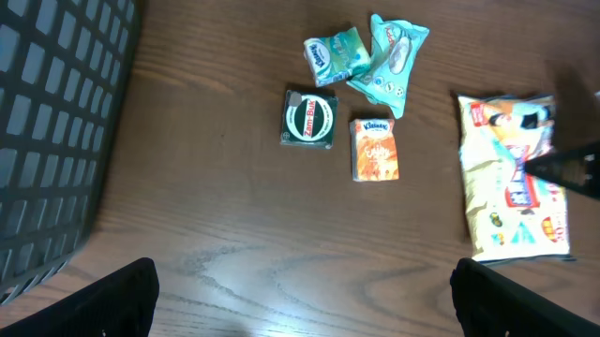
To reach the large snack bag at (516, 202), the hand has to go right.
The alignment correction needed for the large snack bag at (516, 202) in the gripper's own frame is 26.9 cm to the right and 13.3 cm down.
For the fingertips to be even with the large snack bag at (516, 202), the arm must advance 25.3 cm.
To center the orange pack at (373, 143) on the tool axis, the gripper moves 8.3 cm to the right and 5.8 cm down.
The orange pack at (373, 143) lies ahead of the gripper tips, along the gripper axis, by 26.3 cm.
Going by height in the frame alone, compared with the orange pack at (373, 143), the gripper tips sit lower.
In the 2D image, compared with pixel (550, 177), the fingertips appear lower.
